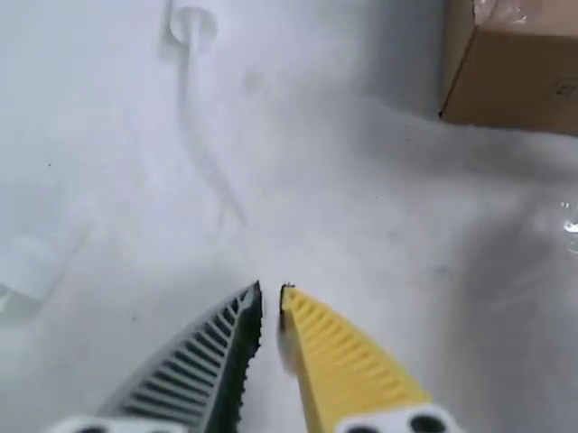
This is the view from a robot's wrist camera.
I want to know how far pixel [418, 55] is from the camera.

About 8.9 inches

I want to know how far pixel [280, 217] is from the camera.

About 8.0 inches

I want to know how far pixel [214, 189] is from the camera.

About 8.3 inches

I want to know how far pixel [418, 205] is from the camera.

About 7.9 inches

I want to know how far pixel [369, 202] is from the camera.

About 7.9 inches

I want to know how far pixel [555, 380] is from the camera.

About 6.7 inches

